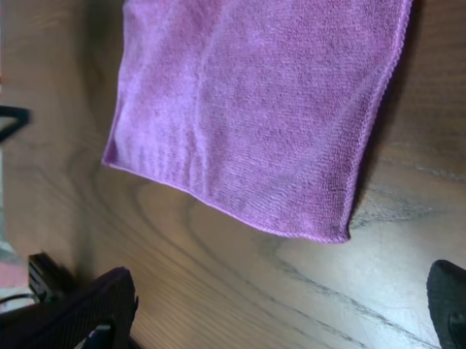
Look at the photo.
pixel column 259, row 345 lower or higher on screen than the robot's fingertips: Lower
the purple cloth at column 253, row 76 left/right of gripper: Left
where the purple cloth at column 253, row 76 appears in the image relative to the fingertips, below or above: Above
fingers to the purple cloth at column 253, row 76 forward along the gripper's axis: 0.143 m
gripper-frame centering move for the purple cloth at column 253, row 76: Left by 0.014 m, then up by 0.044 m
